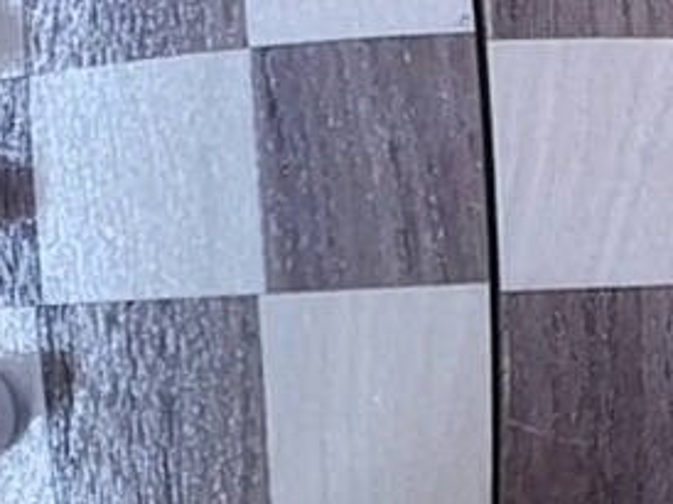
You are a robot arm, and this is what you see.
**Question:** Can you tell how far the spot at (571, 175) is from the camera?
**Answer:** 100 millimeters

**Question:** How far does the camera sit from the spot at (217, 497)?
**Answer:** 105 millimeters

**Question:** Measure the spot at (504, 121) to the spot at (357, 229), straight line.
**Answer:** 22 millimeters

